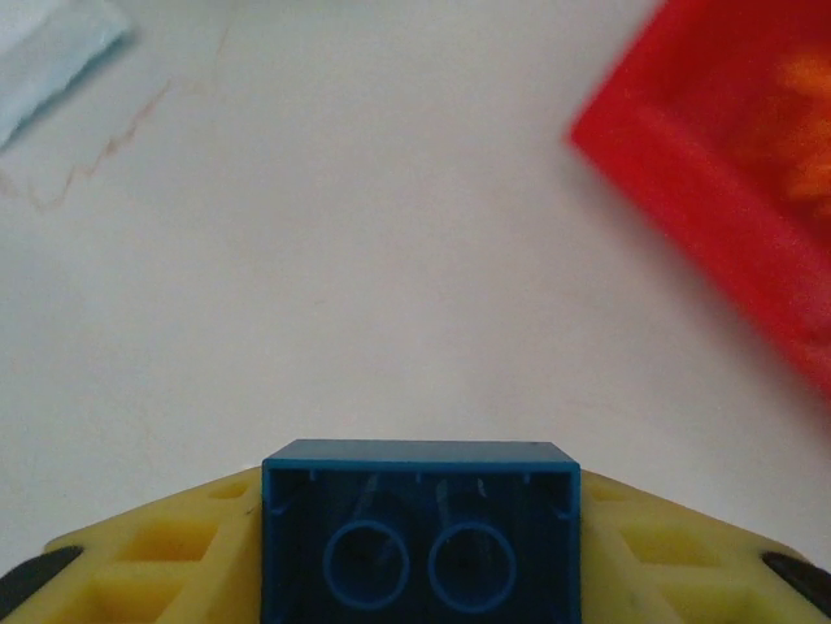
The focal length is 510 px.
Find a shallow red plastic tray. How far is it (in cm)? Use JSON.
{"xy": [658, 129], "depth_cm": 16.3}
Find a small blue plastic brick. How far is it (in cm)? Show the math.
Location: (384, 532)
Endpoints: (264, 531), (578, 531)
Size in pixels = 578 − 264 = 314 px
True size ≈ 4.8 cm
Depth = focal length × true size / size in pixels = 510 × 4.8 / 314 = 7.8 cm
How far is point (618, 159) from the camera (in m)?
0.17
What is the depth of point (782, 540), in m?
0.18
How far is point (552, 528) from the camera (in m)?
0.08
